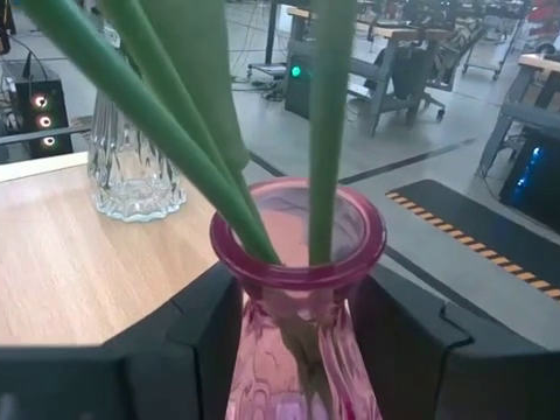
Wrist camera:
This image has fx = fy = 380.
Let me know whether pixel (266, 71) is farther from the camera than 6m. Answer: no
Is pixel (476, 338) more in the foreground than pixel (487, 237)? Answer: yes
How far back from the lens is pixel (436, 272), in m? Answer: 1.83m
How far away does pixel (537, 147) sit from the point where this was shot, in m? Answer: 2.32m
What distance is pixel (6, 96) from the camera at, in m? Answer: 2.21m
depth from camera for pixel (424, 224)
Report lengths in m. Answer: 2.18m
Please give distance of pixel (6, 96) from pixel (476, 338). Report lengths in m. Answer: 2.83m
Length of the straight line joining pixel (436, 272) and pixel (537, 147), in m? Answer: 1.15m
